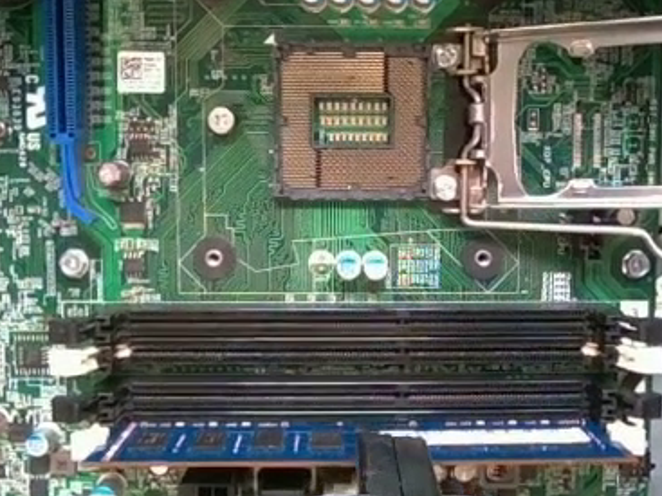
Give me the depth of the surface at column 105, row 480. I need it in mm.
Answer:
204 millimetres or so.
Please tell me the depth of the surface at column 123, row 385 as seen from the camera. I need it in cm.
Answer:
The camera is 19.8 centimetres from the surface at column 123, row 385.
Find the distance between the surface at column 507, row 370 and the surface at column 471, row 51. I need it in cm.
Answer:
It's about 8.8 centimetres.
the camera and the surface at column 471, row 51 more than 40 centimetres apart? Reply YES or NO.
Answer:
NO
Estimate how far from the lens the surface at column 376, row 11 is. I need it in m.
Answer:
0.194 metres from the camera.
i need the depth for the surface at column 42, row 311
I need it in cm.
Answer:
The camera is 20.2 centimetres from the surface at column 42, row 311.
